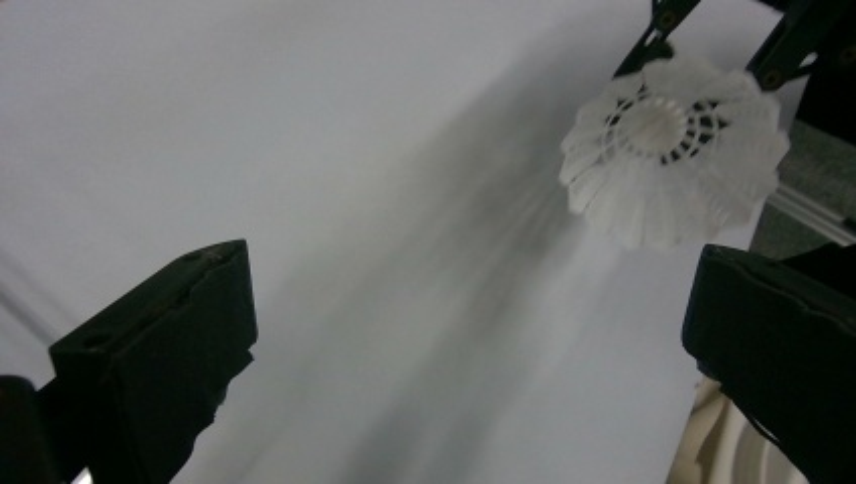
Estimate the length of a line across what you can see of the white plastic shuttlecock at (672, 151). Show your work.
Real size: about 6.4 cm
Edges: (655, 61), (689, 239)
Size in pixels = sqrt((689 - 655)^2 + (239 - 61)^2) = 181 px
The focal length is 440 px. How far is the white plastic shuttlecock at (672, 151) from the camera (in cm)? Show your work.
Distance from the camera = focal length * real size / size in pixels = 440 * 6.4 / 181 = 15.6 cm
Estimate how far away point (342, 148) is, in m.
0.273
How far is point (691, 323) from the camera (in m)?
0.087
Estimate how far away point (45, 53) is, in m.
0.285
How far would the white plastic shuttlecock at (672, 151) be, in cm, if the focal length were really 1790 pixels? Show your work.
Distance from the camera = focal length * real size / size in pixels = 1790 * 6.4 / 181 = 63.3 cm
